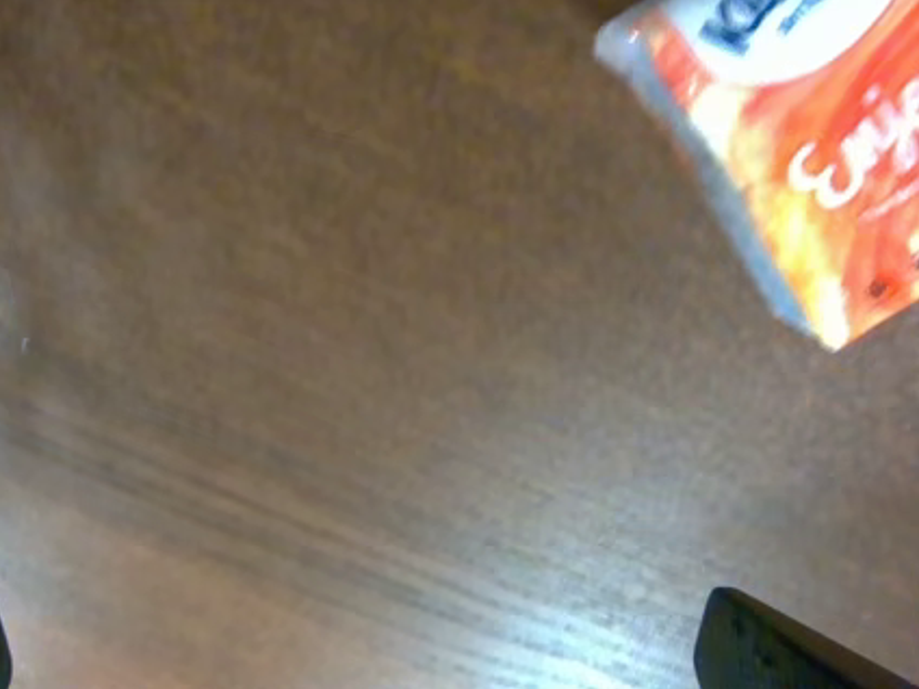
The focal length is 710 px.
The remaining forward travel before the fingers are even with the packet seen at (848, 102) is 0.05 meters.
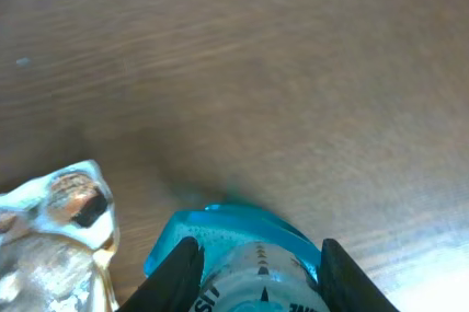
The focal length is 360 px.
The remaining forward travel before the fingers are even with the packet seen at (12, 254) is 0.09 meters.
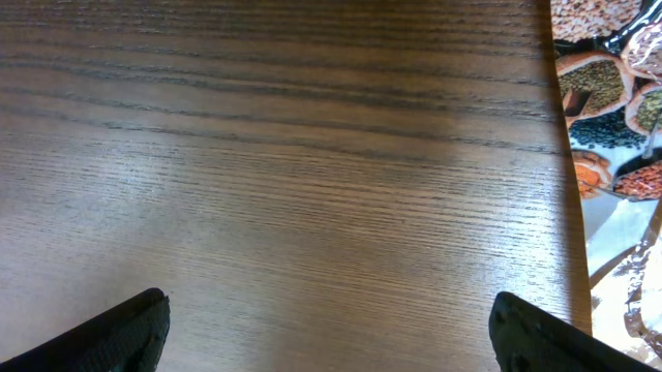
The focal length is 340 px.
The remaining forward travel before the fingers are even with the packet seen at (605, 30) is 0.02 meters.
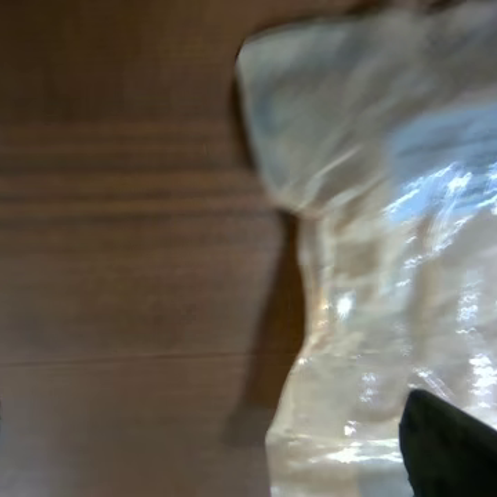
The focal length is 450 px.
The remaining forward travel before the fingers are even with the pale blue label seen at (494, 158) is 0.10 meters.
